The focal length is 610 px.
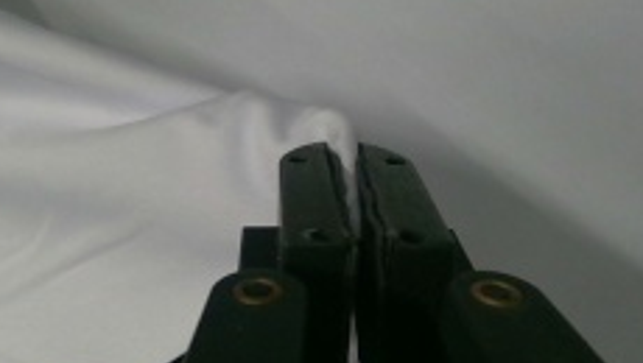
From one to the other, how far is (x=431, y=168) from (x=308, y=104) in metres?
0.03

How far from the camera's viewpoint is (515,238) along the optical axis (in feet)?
0.39

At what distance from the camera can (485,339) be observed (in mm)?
65

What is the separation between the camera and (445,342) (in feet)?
0.23

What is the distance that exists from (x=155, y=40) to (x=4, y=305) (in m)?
0.09

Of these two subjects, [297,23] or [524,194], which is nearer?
[524,194]

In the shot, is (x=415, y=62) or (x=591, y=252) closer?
(x=591, y=252)

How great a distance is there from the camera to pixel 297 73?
0.15 m

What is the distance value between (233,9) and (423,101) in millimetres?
65

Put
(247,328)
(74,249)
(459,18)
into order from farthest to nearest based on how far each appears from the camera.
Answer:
(74,249), (459,18), (247,328)

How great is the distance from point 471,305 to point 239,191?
7.9 cm

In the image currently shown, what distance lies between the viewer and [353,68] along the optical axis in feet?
0.48

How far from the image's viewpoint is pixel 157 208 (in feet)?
0.51

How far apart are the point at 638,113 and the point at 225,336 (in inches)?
3.66

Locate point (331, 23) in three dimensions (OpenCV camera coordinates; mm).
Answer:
(2, -40, 153)

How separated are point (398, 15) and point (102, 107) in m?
0.09

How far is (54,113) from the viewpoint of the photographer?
17.3cm

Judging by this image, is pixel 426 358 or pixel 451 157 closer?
pixel 426 358

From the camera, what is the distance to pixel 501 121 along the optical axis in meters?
0.13

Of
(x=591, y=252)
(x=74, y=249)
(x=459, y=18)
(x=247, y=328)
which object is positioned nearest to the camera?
(x=247, y=328)

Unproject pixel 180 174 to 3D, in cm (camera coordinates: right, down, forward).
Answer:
(-3.6, -0.2, 15.2)

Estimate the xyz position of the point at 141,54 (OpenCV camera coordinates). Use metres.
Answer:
(-0.054, -0.038, 0.175)

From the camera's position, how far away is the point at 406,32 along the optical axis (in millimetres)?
144
